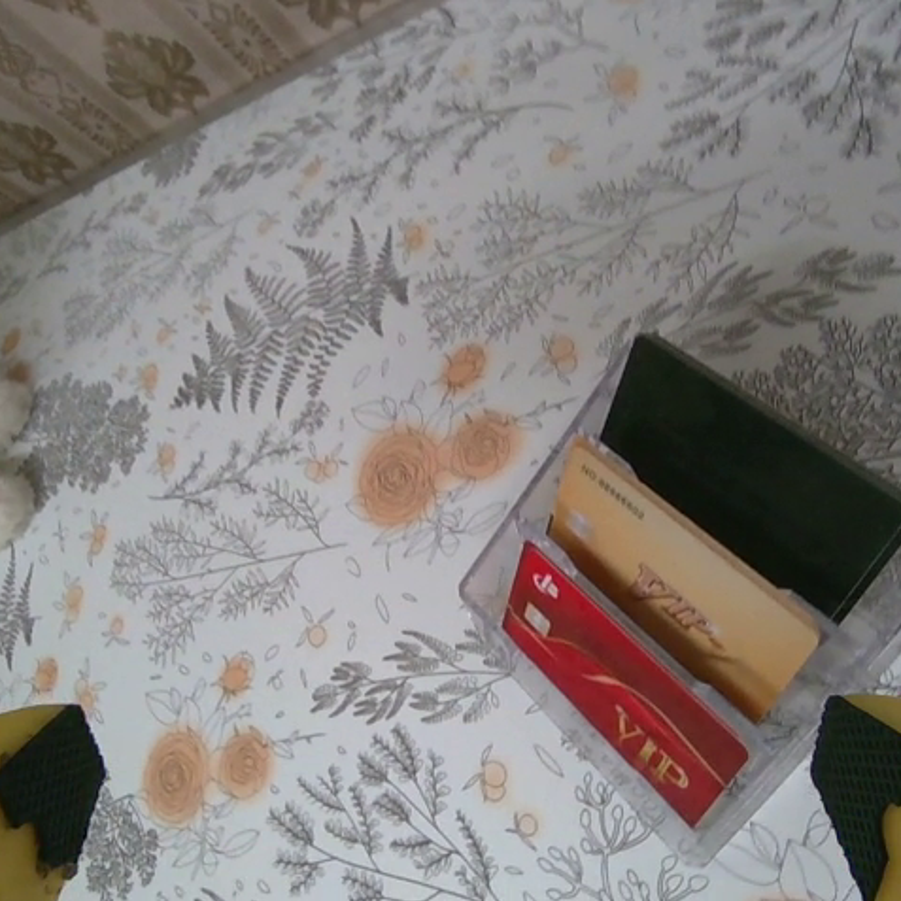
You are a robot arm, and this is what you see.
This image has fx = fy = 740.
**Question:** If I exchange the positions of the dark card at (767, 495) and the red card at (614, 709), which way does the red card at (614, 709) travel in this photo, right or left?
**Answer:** right

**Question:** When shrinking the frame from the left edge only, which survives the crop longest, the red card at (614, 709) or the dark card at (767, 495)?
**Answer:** the dark card

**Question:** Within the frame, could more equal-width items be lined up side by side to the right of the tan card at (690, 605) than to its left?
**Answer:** no

